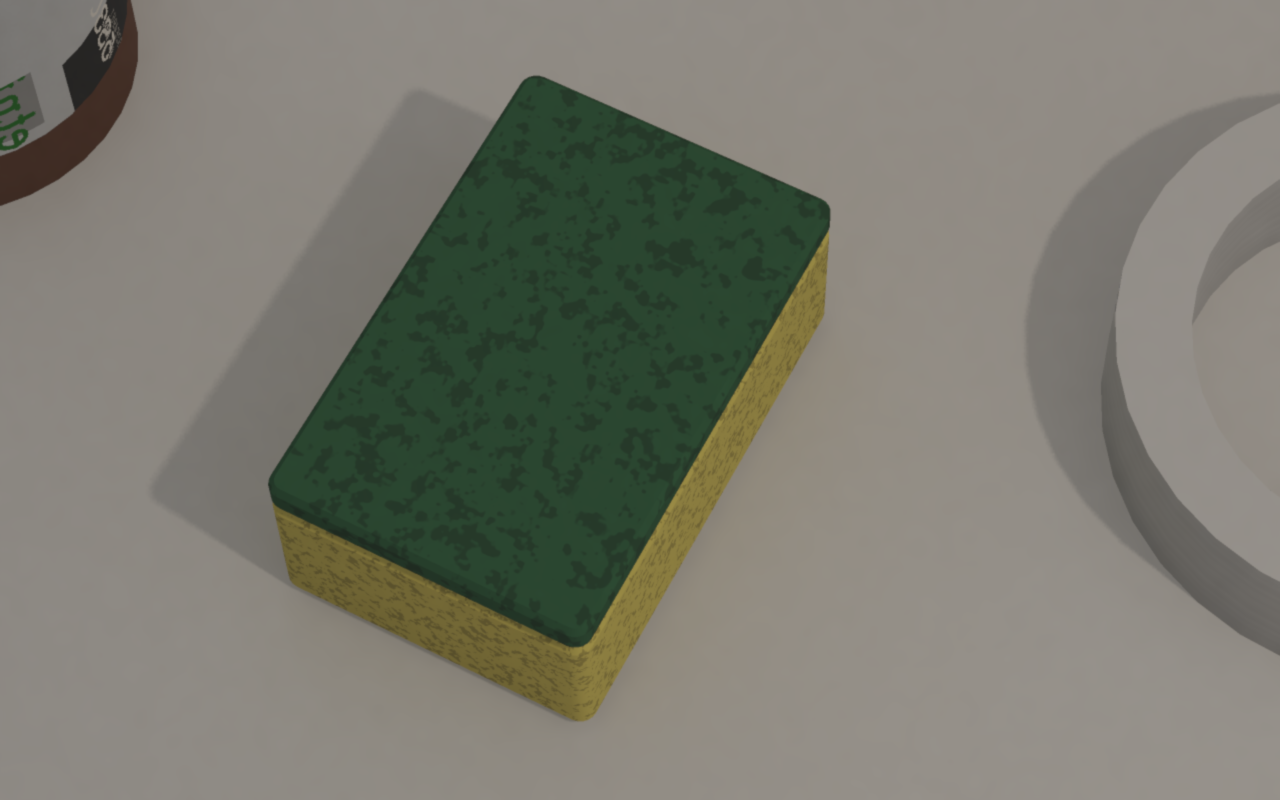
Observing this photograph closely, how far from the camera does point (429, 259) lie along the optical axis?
1.945ft

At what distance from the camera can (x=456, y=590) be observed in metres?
0.57

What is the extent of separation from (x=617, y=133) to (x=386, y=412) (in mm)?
63

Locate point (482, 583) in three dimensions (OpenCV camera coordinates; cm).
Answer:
(-2.4, 2.8, 56.6)

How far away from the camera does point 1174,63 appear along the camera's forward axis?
651 millimetres

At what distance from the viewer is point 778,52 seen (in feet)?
2.14

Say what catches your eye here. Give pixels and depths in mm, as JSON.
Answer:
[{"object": "sponge", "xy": [553, 395], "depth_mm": 581}]

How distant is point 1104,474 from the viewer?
0.61m

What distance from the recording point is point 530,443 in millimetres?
577

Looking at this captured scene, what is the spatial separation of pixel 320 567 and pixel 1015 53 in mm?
159

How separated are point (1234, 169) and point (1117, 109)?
0.129ft

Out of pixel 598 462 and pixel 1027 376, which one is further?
pixel 1027 376

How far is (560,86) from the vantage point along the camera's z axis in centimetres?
60.8

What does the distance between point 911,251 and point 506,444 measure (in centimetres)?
9.4

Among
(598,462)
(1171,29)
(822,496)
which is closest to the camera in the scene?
(598,462)

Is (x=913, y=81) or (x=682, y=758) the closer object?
(x=682, y=758)

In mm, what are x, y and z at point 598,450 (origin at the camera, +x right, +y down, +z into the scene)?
(-6, 8, 576)

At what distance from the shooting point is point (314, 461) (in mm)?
576
